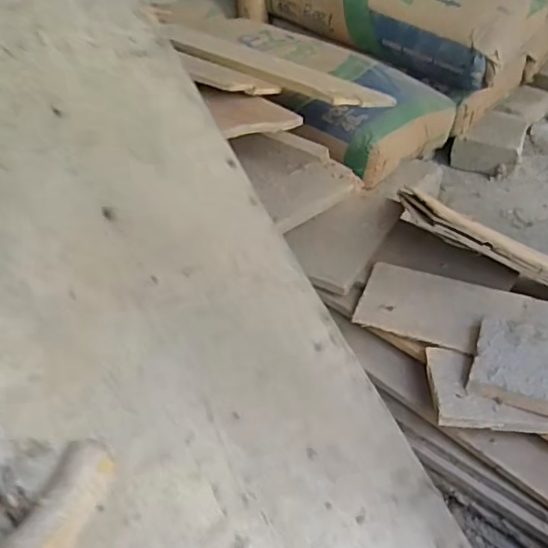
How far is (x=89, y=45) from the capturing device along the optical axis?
0.443 metres

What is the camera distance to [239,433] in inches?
14.88

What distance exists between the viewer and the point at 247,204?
0.456 metres

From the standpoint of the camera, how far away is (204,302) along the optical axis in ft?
1.325

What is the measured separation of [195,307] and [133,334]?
1.79 inches

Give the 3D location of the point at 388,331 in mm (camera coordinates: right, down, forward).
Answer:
(141, 71, 701)

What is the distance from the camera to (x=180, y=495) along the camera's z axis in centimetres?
34.7

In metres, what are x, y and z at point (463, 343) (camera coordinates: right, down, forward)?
(0.227, 0.084, 0.668)

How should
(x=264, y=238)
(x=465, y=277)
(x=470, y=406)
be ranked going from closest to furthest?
1. (x=264, y=238)
2. (x=470, y=406)
3. (x=465, y=277)

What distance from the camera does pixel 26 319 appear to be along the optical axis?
35.2 cm

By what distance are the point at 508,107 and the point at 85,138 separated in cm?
119.5

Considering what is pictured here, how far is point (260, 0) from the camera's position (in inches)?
52.52

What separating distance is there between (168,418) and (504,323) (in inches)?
17.35

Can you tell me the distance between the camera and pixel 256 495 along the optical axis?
36.5 cm

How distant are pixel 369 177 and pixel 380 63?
349mm

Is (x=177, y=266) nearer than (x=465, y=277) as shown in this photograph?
Yes

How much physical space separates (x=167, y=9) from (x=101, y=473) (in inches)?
38.58

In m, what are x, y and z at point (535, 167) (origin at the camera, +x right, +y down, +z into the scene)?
(0.606, -0.248, 1.284)

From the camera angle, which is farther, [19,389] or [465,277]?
[465,277]

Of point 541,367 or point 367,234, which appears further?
point 367,234

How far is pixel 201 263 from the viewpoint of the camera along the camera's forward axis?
0.415 m

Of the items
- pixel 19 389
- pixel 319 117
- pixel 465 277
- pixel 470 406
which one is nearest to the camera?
pixel 19 389
